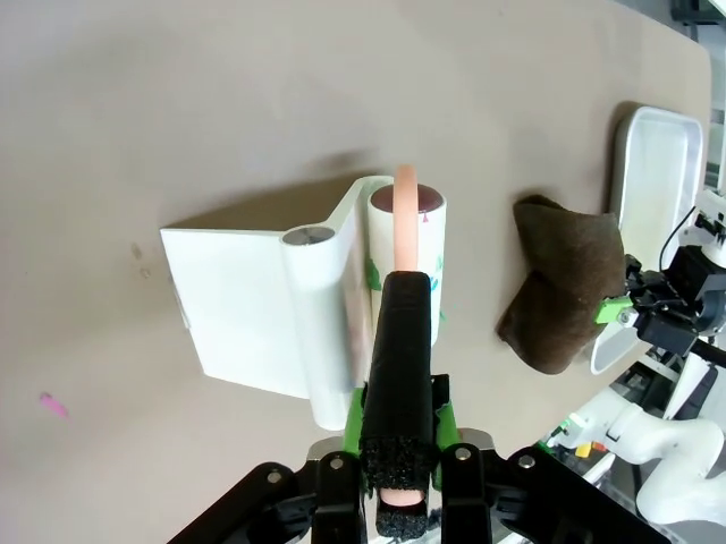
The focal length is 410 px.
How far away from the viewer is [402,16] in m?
0.228

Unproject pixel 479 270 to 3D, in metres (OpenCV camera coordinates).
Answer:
(0.099, -0.007, 0.344)

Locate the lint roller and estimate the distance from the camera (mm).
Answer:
[407,255], 193 mm

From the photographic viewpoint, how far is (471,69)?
26.7cm

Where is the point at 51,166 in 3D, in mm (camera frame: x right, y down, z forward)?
(-165, -60, 168)

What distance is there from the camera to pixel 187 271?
216 mm

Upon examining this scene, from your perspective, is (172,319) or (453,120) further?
(453,120)

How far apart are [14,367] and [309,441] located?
0.775ft

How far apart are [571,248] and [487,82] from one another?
14.9cm

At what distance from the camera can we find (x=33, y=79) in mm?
145

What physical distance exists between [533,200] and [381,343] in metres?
0.265

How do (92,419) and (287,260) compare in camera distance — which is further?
(92,419)

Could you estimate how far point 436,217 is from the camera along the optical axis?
0.212m

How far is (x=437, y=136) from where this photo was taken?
0.275m

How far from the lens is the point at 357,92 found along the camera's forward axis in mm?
236

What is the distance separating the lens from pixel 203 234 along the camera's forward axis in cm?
20.0

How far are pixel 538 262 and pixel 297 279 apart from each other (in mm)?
256

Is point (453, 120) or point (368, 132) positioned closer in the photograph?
point (368, 132)
